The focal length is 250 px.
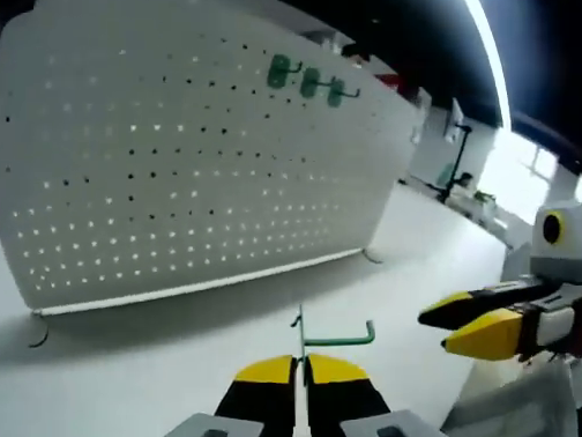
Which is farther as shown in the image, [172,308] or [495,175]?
[495,175]

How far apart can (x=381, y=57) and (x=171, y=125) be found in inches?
174.51

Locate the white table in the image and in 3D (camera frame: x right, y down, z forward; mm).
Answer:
[131,397], at (-168, 178, 161)

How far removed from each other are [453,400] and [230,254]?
40.9cm

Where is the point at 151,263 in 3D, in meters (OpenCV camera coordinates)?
(-0.180, 0.054, 0.277)

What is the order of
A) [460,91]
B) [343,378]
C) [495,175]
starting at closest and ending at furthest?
[343,378]
[460,91]
[495,175]

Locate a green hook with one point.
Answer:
[338,341]

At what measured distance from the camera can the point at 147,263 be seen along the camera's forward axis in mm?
273

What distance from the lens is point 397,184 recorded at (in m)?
1.80

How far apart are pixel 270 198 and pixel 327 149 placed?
4.55 inches

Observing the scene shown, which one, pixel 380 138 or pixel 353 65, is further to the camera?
pixel 380 138

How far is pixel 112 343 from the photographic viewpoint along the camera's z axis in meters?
0.21

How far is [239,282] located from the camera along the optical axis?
0.38 meters

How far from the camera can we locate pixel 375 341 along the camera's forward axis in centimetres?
32.6

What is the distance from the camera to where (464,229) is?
1.19 metres

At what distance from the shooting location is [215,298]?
33.5 cm

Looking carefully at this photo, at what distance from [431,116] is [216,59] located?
527.6cm

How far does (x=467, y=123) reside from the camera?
3.92 meters

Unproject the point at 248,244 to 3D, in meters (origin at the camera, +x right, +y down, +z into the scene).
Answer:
(-0.063, 0.038, 0.364)
